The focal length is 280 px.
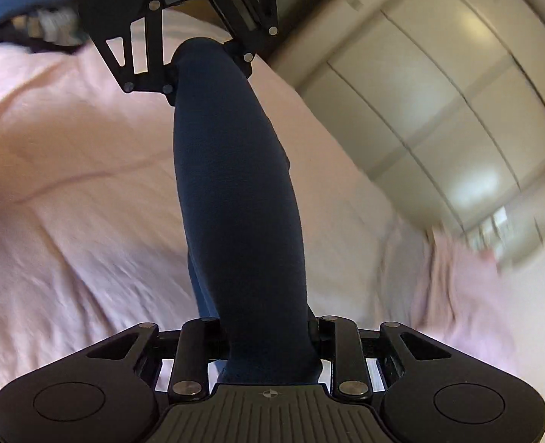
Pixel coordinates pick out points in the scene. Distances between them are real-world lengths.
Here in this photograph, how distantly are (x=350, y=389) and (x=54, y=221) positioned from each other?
388 millimetres

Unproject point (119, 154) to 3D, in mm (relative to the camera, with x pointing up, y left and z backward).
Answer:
(122, 267, -436)

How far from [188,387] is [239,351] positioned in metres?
0.037

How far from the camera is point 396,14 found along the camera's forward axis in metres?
1.617

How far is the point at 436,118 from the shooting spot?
6.065 feet

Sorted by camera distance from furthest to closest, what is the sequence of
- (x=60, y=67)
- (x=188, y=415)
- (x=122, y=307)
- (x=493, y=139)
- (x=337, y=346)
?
(x=493, y=139) > (x=60, y=67) > (x=122, y=307) > (x=337, y=346) > (x=188, y=415)

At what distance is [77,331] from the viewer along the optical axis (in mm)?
246

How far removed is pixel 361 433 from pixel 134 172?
485 millimetres

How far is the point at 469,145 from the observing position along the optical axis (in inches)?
69.70

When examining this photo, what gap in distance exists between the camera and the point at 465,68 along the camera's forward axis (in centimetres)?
158.9

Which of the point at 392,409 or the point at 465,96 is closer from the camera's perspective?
the point at 392,409

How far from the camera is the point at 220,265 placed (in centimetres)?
9.8

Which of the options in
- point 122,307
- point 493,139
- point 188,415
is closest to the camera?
point 188,415

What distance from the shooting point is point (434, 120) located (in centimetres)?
185.9

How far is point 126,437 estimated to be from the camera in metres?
0.036

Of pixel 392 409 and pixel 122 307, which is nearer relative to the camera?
pixel 392 409

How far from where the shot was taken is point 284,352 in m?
0.091

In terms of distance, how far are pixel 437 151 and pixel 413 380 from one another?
91.66 inches

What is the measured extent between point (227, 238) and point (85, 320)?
0.277 meters

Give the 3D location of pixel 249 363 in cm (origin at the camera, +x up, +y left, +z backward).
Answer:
(-5.0, 0.8, -9.0)

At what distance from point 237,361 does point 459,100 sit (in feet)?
7.916

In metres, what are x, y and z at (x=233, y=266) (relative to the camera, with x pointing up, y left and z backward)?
(-0.016, 0.014, -0.097)

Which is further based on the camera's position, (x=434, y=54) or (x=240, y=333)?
(x=434, y=54)
